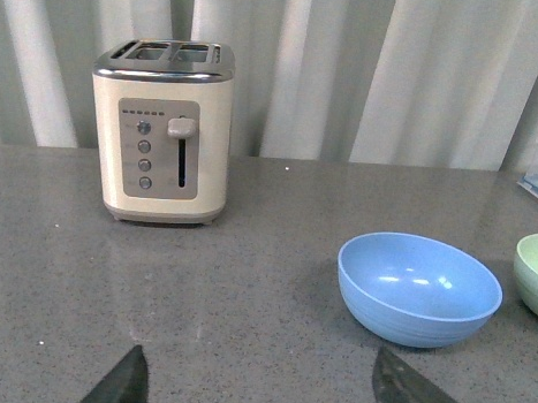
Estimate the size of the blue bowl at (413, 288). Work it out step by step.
Physical size ≈ 12.8 cm
Edge pixels: (341, 290), (500, 290)
Size in the image = 500 - 341 = 159 px
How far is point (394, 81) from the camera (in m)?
0.705
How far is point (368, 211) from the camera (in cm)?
62.3
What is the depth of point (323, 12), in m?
0.654
